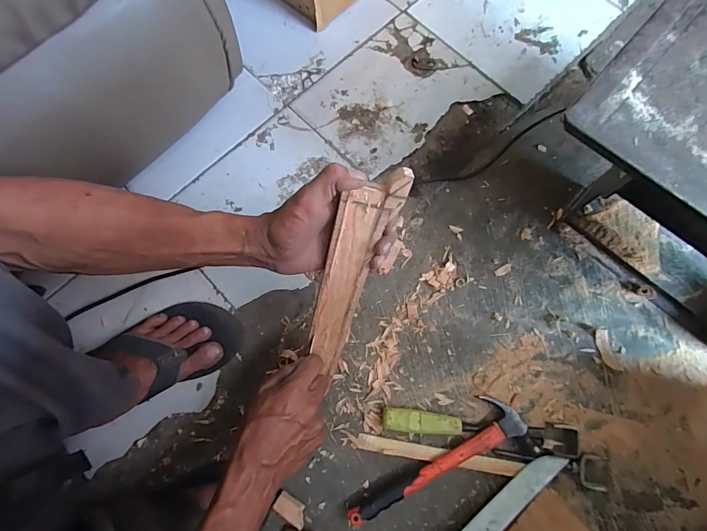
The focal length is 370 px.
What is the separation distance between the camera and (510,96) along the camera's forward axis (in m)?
0.663

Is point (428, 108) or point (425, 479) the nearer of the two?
point (425, 479)

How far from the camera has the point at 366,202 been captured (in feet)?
1.114

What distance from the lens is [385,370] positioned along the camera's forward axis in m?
0.550

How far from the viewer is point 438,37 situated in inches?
27.07

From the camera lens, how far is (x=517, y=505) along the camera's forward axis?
0.478 m

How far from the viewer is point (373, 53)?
27.04 inches

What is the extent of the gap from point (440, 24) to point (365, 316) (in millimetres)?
558

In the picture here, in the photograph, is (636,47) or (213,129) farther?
(213,129)

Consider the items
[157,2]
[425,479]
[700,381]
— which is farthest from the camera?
[700,381]

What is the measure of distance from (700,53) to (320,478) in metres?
0.684

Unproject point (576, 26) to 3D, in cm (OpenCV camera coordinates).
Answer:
(41.4, -44.3, 68.9)

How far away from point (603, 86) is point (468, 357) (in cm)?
37.7

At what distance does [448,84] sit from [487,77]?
7.3cm

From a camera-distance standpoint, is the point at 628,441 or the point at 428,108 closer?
the point at 628,441

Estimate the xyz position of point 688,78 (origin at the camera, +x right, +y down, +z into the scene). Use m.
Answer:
(0.355, -0.198, 0.394)

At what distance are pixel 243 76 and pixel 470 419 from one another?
67.4 centimetres

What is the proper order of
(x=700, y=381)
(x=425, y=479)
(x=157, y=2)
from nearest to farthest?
(x=157, y=2)
(x=425, y=479)
(x=700, y=381)

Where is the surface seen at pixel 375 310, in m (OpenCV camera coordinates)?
(0.034, 0.070, 0.576)

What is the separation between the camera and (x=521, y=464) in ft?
1.658

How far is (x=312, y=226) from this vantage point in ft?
1.094

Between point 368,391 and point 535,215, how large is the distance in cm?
39.1

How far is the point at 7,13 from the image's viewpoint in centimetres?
31.2
